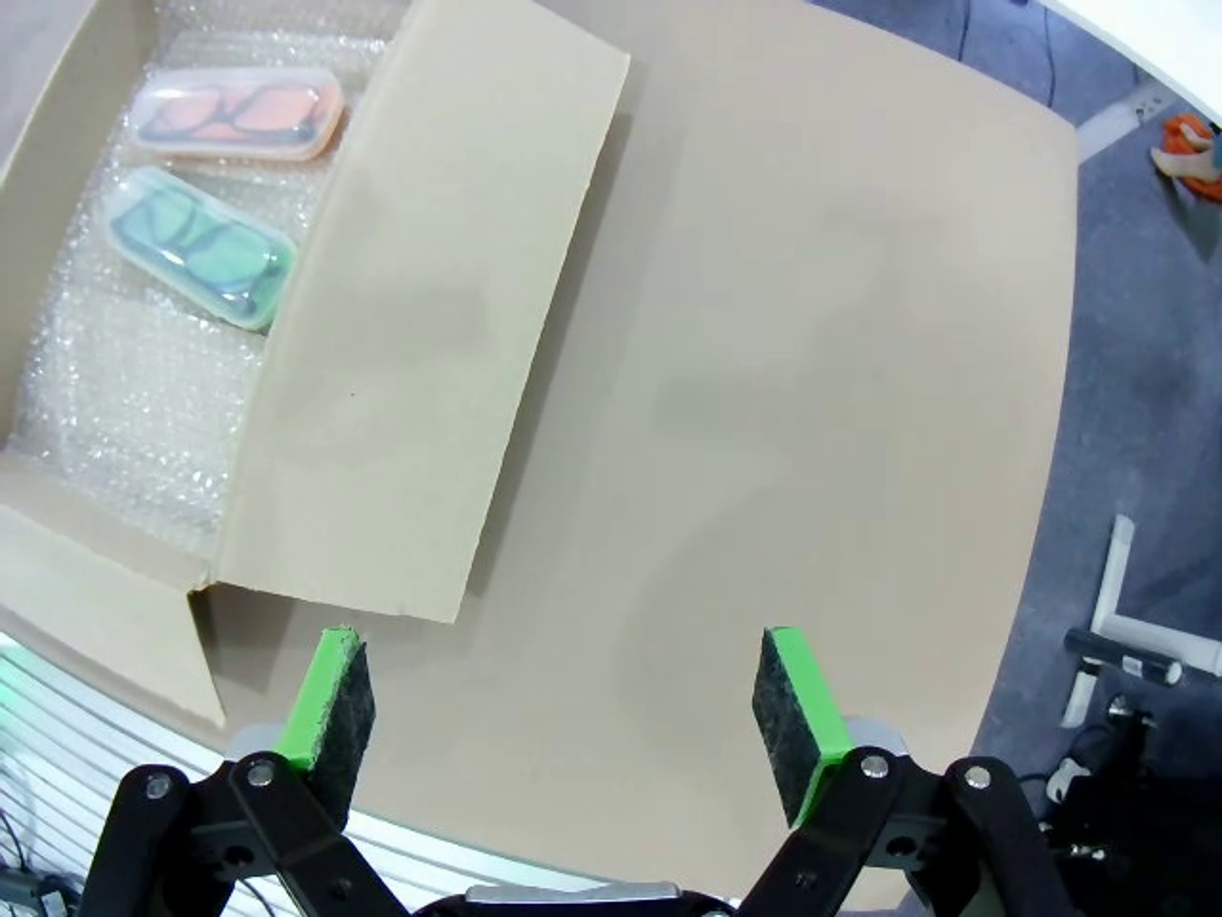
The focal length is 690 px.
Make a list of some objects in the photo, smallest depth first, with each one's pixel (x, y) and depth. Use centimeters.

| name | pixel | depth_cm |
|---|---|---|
| cardboard box | [400, 348] | 31.5 |
| clear bubble wrap | [132, 394] | 37.3 |

